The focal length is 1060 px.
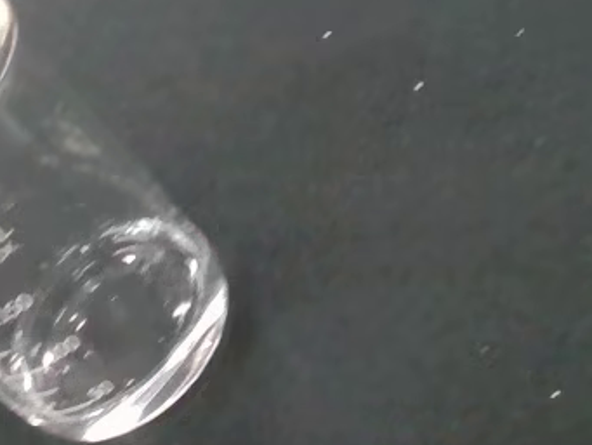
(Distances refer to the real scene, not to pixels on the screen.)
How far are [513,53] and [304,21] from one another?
0.250ft

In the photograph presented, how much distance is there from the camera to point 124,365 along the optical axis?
0.250m

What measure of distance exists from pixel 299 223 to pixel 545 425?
0.292ft

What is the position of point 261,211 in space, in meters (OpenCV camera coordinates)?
(-0.009, -0.003, 0.288)

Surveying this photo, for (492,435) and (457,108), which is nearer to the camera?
(492,435)

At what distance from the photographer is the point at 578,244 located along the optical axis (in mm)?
237

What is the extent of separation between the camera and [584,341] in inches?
8.75

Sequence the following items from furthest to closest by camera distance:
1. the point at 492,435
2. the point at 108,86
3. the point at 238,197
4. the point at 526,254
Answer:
the point at 108,86 > the point at 238,197 > the point at 526,254 > the point at 492,435

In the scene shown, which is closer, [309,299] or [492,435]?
[492,435]

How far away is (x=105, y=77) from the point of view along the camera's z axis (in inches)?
14.35

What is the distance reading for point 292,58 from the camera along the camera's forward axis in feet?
1.060

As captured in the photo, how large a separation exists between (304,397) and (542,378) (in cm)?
5.4

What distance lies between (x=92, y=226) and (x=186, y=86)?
0.117 metres

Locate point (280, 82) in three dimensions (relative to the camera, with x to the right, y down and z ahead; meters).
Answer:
(-0.005, -0.042, 0.318)

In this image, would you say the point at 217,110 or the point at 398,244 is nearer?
the point at 398,244

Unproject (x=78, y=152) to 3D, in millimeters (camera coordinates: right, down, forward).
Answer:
(-46, -15, 225)

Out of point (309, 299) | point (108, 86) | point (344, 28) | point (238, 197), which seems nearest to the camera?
point (309, 299)

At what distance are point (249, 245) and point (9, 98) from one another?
0.307 feet

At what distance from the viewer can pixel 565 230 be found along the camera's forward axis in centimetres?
24.0

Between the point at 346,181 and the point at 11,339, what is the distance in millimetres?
97

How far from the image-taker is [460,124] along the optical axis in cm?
27.4

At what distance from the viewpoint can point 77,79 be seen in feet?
1.221

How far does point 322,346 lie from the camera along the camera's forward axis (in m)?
0.251
